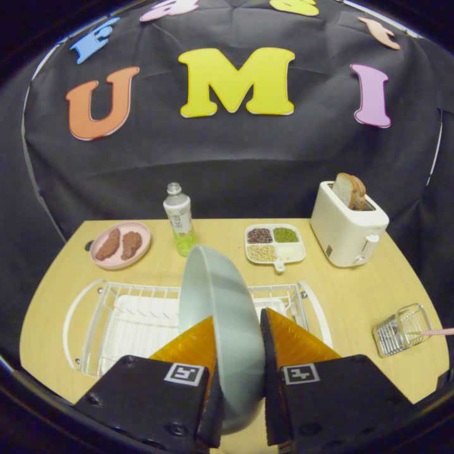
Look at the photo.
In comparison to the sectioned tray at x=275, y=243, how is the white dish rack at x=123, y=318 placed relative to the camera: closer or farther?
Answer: closer
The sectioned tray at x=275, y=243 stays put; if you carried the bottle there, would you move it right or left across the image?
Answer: right
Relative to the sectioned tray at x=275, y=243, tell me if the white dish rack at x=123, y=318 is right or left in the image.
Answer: left
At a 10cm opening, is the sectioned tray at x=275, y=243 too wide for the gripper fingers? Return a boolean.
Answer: true
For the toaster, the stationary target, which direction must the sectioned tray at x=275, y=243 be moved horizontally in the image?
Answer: right
